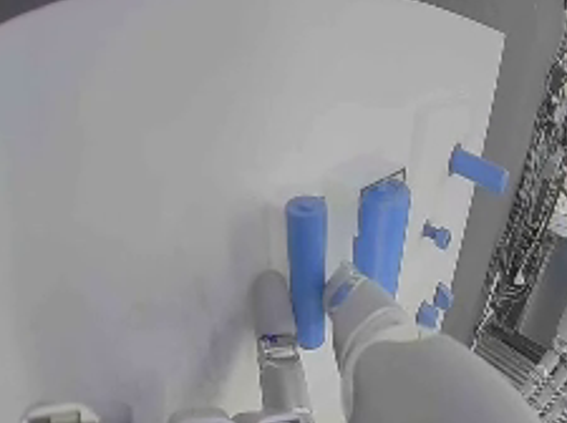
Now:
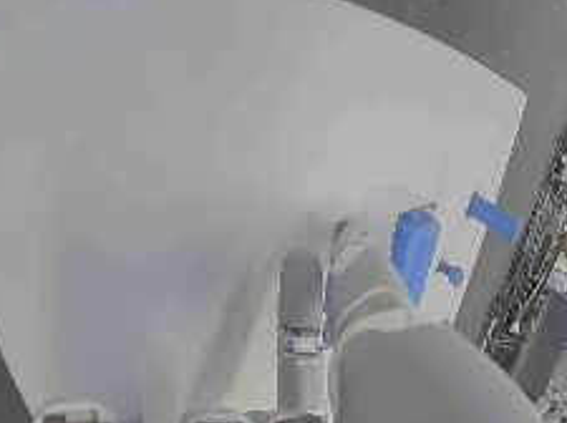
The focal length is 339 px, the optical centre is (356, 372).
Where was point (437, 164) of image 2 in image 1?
[407, 127]
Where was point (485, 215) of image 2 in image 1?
[469, 170]
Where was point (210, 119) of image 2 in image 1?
[134, 141]
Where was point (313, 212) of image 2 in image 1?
[268, 206]
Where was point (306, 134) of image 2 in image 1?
[245, 128]
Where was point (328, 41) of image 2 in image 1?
[256, 23]
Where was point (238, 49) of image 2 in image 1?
[152, 60]
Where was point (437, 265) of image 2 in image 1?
[419, 231]
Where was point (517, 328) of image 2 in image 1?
[522, 279]
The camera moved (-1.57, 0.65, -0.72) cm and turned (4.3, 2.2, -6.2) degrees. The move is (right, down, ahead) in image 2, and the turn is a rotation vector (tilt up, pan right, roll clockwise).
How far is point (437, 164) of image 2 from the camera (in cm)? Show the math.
In image 1: (407, 127)
Lens distortion: too large to triangulate
Depth by eye ≈ 18.8 cm
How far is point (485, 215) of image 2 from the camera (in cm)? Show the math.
In image 1: (469, 170)
Lens distortion: too large to triangulate
Depth by eye ≈ 23.7 cm
